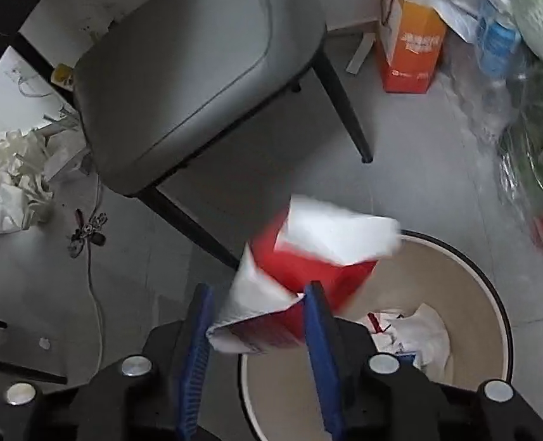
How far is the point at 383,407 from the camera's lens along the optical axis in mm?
70

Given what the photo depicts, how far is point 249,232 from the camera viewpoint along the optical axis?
0.893 meters

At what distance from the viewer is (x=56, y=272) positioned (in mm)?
1083

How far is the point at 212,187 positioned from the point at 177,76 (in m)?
0.464

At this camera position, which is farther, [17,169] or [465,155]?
[17,169]

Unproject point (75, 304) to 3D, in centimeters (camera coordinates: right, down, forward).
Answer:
(-56.2, 25.1, 100.5)

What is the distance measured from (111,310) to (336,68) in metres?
0.888

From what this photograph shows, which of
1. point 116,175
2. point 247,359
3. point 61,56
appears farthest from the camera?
point 61,56

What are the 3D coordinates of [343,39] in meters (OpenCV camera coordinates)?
(0.208, -0.505, 0.999)

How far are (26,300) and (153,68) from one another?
96.8cm

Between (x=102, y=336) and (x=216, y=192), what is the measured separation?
0.492 meters

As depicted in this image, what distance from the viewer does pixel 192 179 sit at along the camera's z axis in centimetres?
100.4

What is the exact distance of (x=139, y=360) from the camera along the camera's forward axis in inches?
3.11

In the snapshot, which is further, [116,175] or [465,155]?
[465,155]

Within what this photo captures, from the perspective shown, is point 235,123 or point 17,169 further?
point 17,169

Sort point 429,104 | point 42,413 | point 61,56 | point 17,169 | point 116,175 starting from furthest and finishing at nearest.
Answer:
point 17,169 → point 61,56 → point 429,104 → point 116,175 → point 42,413

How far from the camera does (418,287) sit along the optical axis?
1.402 feet

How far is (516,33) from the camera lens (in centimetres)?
47.7

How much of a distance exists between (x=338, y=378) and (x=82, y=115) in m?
0.657

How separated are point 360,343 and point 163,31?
659 mm

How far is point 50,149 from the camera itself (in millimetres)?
1276

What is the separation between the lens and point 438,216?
754mm

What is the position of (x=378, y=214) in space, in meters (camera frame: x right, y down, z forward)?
(0.226, -0.011, 0.803)
